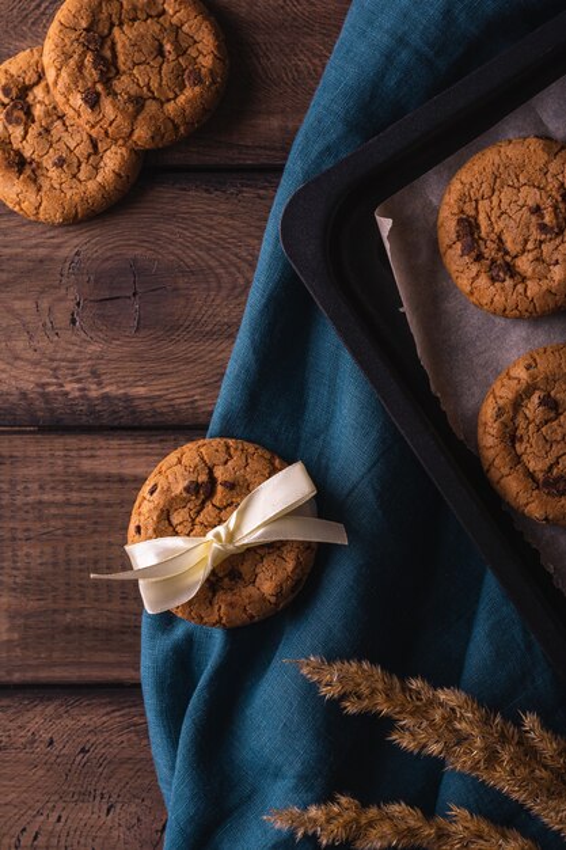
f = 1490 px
Input: dist the dried wheat stalk @ x=397, y=828 to the chocolate chip cookie @ x=209, y=505?
A: 15.1 cm B: 4.6 cm C: 2.6 cm D: 8.4 cm
Output: A
Input: dist point x=439, y=724 to the white satin ribbon @ x=224, y=541?
A: 21.1 cm B: 5.8 cm C: 11.1 cm
Output: C
Input: dist point x=383, y=569 to point x=263, y=155?
A: 9.3 cm B: 4.6 cm C: 18.7 cm
Output: C
Input: i need the depth for the white satin ribbon
A: 58.8 cm B: 93.9 cm
Output: A
Input: How far is the dried wheat stalk @ x=397, y=828 from where the picture was taken?
A: 171.0 cm B: 29.6 cm C: 53.1 cm D: 95.3 cm
Output: C
